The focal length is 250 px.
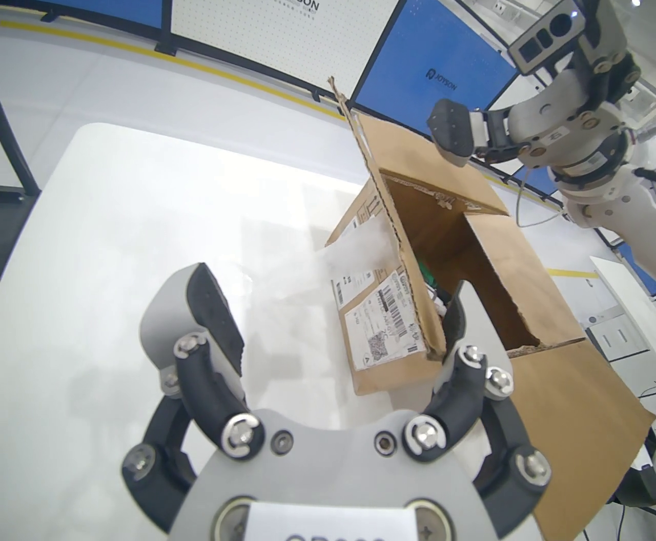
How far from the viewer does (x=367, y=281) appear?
0.282 m

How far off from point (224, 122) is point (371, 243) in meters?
1.698

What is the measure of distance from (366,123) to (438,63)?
259.1 centimetres

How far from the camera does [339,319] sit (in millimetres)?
353

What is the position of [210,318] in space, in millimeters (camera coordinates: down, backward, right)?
(18, -89, -45)

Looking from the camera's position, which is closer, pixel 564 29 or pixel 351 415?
pixel 564 29

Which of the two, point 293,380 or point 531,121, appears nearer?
point 531,121

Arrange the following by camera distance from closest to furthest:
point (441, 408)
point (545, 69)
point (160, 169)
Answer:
point (441, 408), point (545, 69), point (160, 169)

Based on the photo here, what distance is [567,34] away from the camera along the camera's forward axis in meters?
0.176

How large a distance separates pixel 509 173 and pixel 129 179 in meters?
4.609

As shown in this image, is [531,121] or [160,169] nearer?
[531,121]

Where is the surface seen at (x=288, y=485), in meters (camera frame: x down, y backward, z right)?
(0.049, -0.053, -0.010)

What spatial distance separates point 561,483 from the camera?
15.0 centimetres

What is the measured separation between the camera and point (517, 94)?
2487mm

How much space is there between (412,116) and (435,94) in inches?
11.14

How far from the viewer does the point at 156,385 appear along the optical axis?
22.6cm

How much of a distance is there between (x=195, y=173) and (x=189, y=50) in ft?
7.269

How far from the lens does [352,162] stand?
6.343 feet

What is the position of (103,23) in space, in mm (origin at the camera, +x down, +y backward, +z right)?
(-1687, -1436, -1573)

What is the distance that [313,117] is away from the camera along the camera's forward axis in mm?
2041

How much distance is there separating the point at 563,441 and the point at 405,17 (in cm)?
267.0

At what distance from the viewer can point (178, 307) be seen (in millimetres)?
80

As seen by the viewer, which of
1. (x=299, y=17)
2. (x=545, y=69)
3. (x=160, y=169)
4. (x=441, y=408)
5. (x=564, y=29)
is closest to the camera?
(x=441, y=408)
